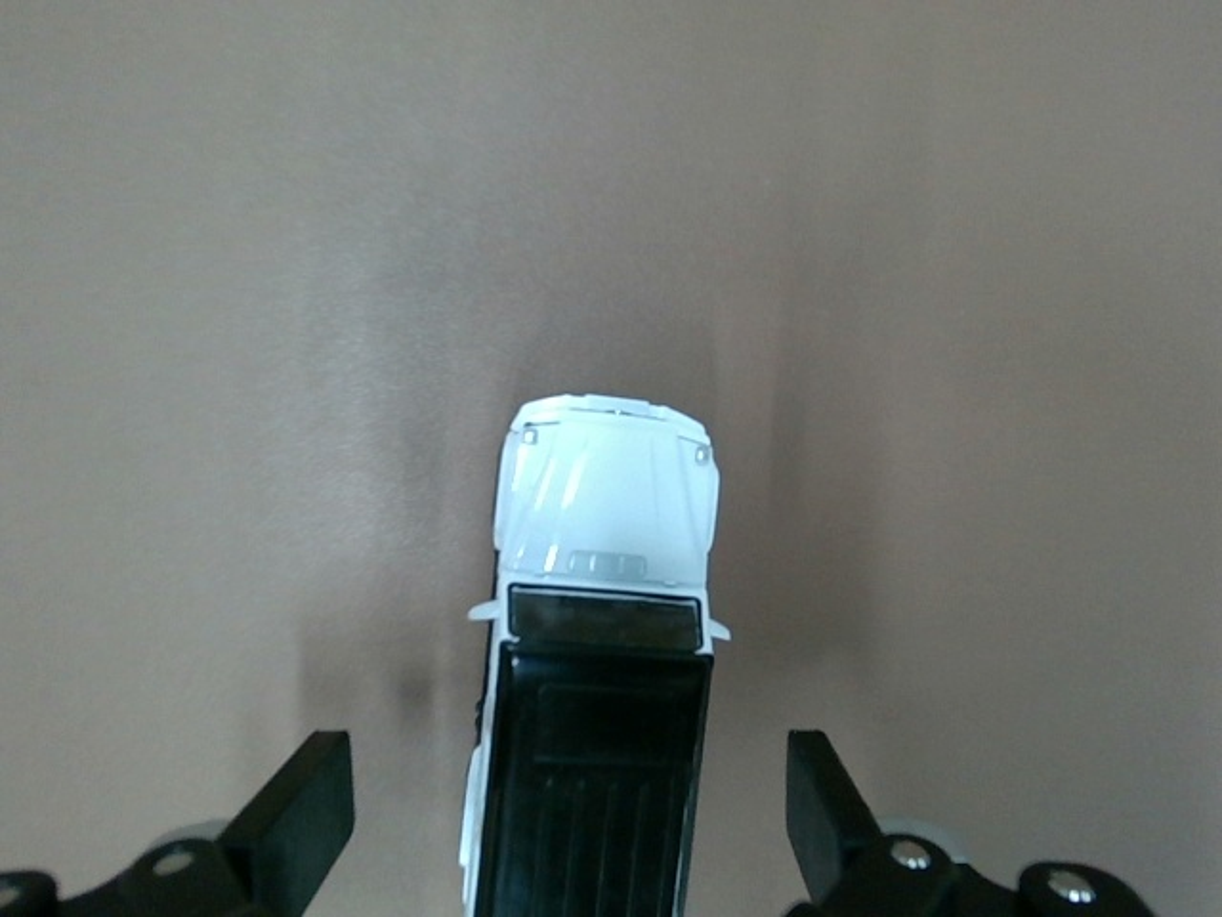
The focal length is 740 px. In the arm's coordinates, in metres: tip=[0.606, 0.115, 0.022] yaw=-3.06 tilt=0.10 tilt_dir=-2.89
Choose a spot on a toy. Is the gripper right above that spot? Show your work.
Toy: pixel (602, 650)
Where the gripper would land: (570, 746)
Offset right in the picture ~ 0.005 m
Offset up in the picture ~ 0.029 m
Picture right, in the arm's axes = (cos(yaw), sin(yaw)) = (cos(-3.06), sin(-3.06)) = (-0.997, -0.082)
Picture up, in the arm's axes = (-sin(yaw), cos(yaw)) = (0.082, -0.997)
Move = offset right * picture right + offset up * picture up = 0.005 * (-0.997, -0.082) + 0.029 * (0.082, -0.997) = (-0.003, -0.029) m
Goal = tip + move = (0.606, 0.115) + (-0.003, -0.029) = (0.603, 0.086) m
Length of the move = sqrt((-0.003)**2 + (-0.029)**2) = 0.029 m
Lined up (within 0.02 m)? 0.029 >= 0.02, so no
